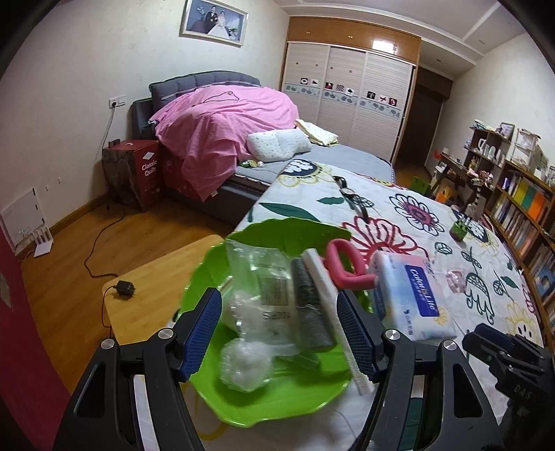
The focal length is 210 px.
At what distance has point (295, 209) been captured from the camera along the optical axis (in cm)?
37.5

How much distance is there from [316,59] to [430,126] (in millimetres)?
3086

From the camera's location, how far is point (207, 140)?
123.9 centimetres

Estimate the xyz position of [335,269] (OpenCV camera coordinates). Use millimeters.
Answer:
(61, 36, 222)

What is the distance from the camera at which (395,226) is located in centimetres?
37.1

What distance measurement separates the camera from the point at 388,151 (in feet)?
10.214

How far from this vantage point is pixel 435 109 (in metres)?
3.314

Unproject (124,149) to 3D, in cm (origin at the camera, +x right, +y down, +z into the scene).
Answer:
(-115.7, -64.4, 120.2)

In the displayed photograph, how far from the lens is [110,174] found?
1357mm

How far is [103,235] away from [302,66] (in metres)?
3.930

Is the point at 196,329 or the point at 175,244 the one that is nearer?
the point at 196,329

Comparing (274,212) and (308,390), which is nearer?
(308,390)

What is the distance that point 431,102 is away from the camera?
3251 mm

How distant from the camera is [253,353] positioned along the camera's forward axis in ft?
0.443

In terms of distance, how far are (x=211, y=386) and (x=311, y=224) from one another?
22.0cm

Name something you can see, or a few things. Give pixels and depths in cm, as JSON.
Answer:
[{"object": "tissue pack", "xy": [409, 295], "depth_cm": 18.8}, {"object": "green tray", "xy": [278, 399], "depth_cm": 13.1}]

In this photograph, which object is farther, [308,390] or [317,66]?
[317,66]

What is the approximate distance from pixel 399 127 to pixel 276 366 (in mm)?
3855
